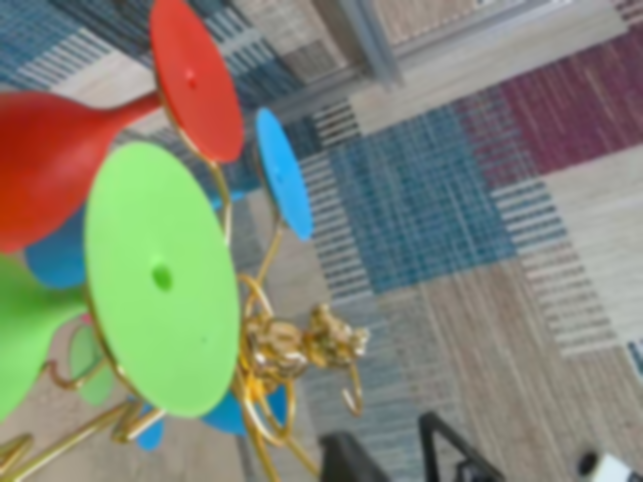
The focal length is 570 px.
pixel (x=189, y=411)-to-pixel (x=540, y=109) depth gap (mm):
726
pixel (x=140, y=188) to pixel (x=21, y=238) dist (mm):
137
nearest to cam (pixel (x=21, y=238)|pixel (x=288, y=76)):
pixel (x=21, y=238)
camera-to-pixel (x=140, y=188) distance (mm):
165
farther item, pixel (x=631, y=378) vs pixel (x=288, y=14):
pixel (x=631, y=378)
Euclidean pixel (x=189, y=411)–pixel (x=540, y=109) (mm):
821
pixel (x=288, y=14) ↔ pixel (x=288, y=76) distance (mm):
180
